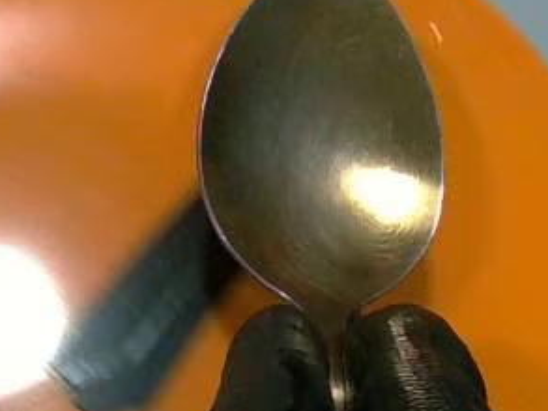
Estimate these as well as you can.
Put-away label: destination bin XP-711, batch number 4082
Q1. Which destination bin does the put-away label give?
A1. XP-711

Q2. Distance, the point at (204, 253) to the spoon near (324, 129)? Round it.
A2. 1 inch

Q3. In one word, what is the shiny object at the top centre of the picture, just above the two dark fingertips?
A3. Spoon

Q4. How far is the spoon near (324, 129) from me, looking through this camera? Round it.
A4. 5 inches

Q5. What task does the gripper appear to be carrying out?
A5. Holding a piece of cutlery

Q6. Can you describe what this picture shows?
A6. A dark gripper holds a shiny metal spoon above a glossy orange surface, with a blurry dark object lying below on the left.

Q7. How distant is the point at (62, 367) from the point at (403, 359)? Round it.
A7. 2 inches

